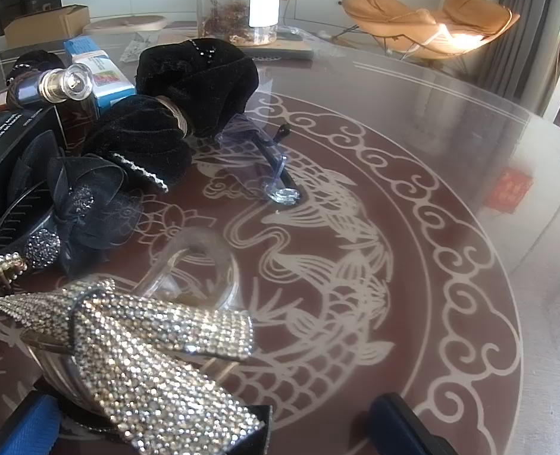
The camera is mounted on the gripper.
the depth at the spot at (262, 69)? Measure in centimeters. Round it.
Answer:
Maybe 32 cm.
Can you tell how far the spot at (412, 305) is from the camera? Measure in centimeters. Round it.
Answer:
About 15 cm from the camera.
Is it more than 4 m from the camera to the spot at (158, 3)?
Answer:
Nope.
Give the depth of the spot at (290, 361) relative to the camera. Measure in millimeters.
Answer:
122 mm or so.
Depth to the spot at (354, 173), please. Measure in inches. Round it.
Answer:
Approximately 8 in.
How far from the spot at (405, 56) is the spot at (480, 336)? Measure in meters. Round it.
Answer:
I'd say 1.84 m.
